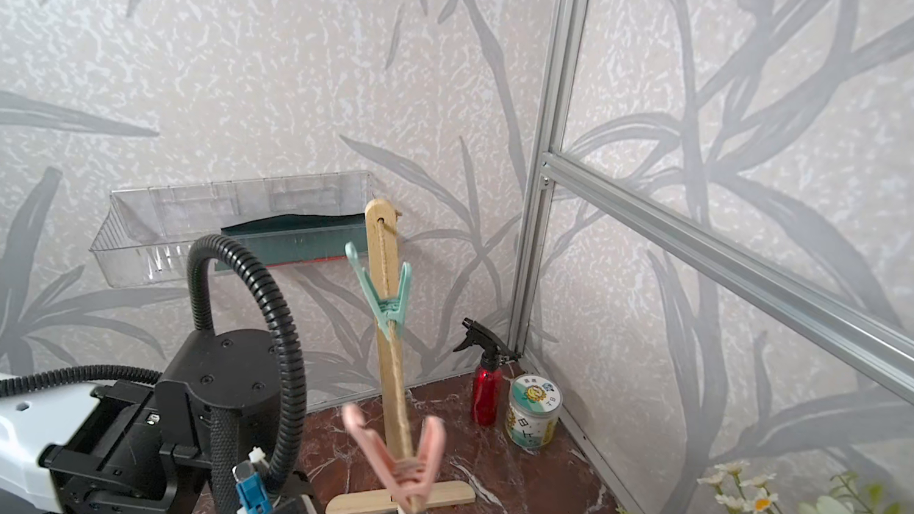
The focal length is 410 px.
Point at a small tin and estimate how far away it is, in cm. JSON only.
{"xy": [535, 396], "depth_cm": 67.5}
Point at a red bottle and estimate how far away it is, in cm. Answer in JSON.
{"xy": [495, 353], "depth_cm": 66.6}
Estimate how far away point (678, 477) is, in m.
0.56
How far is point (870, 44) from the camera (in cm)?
31.5
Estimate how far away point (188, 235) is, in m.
0.60
